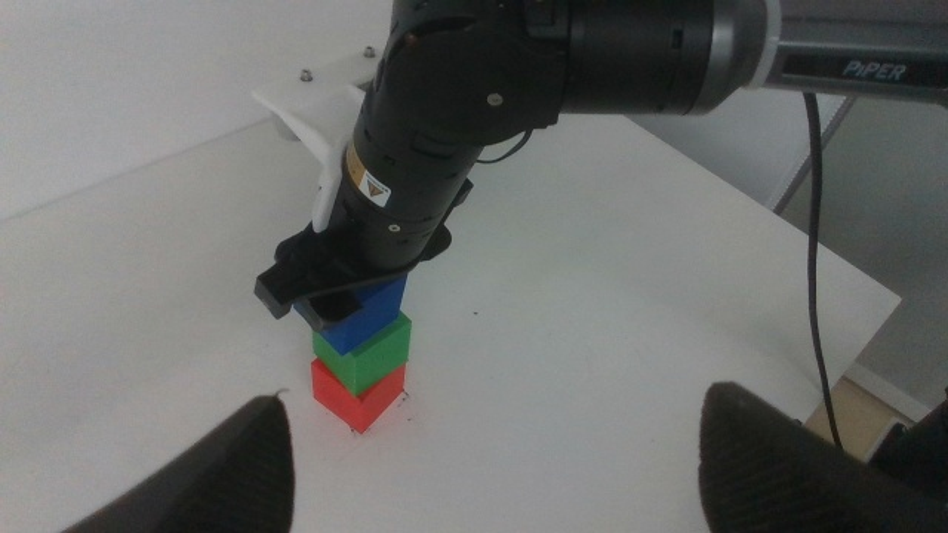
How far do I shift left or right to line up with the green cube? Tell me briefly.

79 mm to the left or so.

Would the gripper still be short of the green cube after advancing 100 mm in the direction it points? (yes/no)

yes

